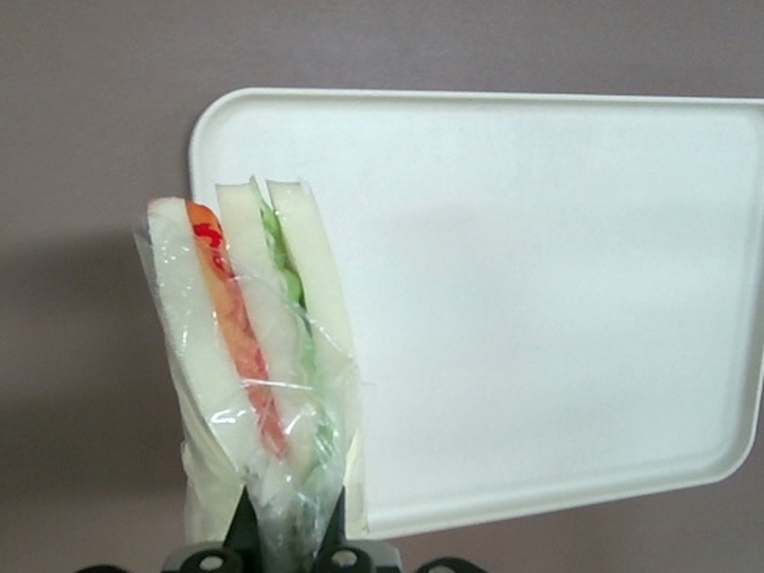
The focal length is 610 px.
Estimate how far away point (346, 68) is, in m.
0.324
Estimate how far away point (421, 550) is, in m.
0.402
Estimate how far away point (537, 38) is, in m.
0.346
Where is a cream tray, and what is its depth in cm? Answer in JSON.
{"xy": [562, 301], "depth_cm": 38.6}
